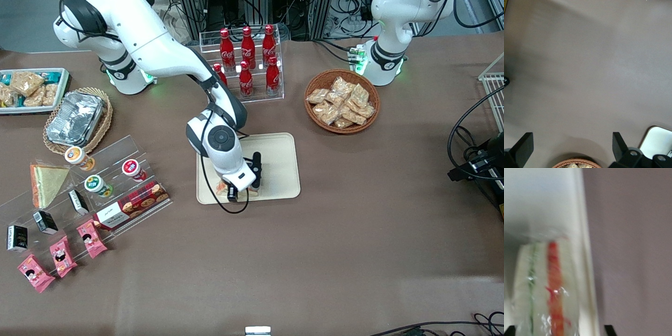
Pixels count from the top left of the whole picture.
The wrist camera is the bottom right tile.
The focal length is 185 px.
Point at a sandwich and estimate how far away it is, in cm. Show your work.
Pixel: (547, 309)
Edge pixels: (512, 309), (578, 309)
Apparent size = 578 - 512 = 66 px
True size ≈ 4.7 cm
Depth = focal length × true size / apparent size = 185 × 4.7 / 66 = 13.2 cm
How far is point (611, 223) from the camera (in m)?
0.191
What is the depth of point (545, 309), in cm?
12.7
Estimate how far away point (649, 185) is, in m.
0.189
